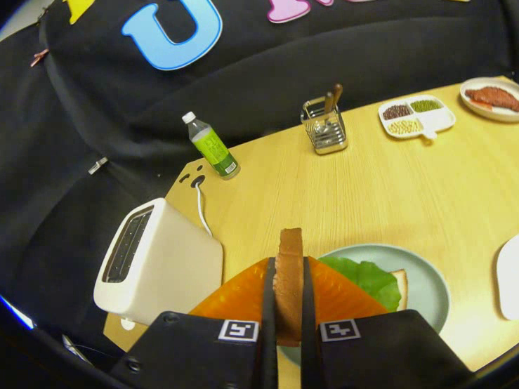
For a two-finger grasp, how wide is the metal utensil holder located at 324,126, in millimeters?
Looks like 80 millimeters.
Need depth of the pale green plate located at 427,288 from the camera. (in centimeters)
Depth: 19.0 centimeters.
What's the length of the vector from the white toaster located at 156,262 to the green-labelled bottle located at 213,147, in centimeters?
Estimated: 36.9 centimeters.
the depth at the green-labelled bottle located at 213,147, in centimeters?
The green-labelled bottle located at 213,147 sits about 52.3 centimeters away.
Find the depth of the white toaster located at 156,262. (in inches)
Maybe 8.0 inches.
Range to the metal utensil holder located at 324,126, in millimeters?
It's about 456 millimeters away.
